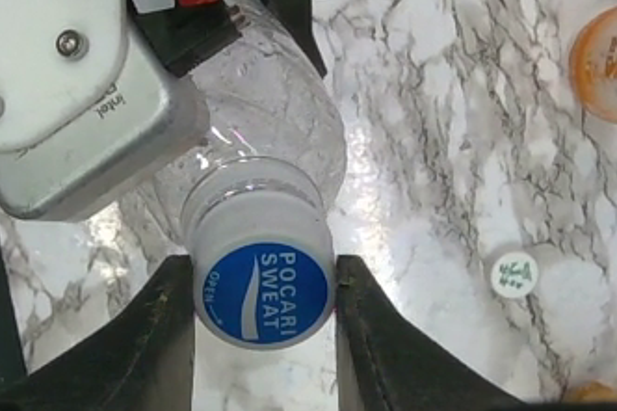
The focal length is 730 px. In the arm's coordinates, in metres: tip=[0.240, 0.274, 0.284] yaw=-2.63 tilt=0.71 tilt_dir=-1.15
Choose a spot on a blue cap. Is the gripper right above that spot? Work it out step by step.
Blue cap: at (264, 283)
Going straight down, the gripper lands at: (268, 271)
Gap right in the picture ~ -0.001 m
Gap up in the picture ~ 0.000 m
Picture right, in the arm's axes = (cos(yaw), sin(yaw)) = (cos(-2.63), sin(-2.63)) = (-0.872, -0.490)
Picture up, in the arm's axes = (-sin(yaw), cos(yaw)) = (0.490, -0.872)
Move = gap right * picture right + gap up * picture up = -0.001 * (-0.872, -0.490) + 0.000 * (0.490, -0.872) = (0.001, 0.000) m
New position = tip + move = (0.240, 0.274) + (0.001, 0.000) = (0.241, 0.274) m
Distance to move = sqrt(0.001**2 + 0.000**2) = 0.001 m
Lined up (within 0.02 m)? 0.001 < 0.02, so yes
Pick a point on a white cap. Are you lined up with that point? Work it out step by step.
White cap: at (511, 272)
Going straight down, the gripper lands at: (268, 271)
Gap right in the picture ~ 0.149 m
Gap up in the picture ~ -0.085 m
Picture right, in the arm's axes = (cos(yaw), sin(yaw)) = (cos(-2.63), sin(-2.63)) = (-0.872, -0.490)
Picture up, in the arm's axes = (-sin(yaw), cos(yaw)) = (0.490, -0.872)
Move = gap right * picture right + gap up * picture up = 0.149 * (-0.872, -0.490) + (-0.085) * (0.490, -0.872) = (-0.172, 0.001) m
New position = tip + move = (0.240, 0.274) + (-0.172, 0.001) = (0.068, 0.275) m
Distance to move = sqrt((-0.172)**2 + 0.001**2) = 0.172 m
Lined up (within 0.02 m)? 0.172 >= 0.02, so no
